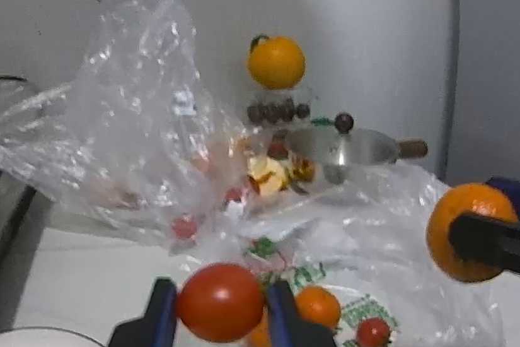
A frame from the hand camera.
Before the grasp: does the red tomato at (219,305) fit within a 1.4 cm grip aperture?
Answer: No.
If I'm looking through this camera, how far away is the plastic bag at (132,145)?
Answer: The depth is 40.4 cm.
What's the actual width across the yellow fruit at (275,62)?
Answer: About 9.7 cm, judging by the image.
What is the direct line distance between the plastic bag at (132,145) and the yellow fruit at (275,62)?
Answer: About 31.1 cm.
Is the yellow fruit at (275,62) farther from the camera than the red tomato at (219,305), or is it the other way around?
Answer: The yellow fruit, by depth.
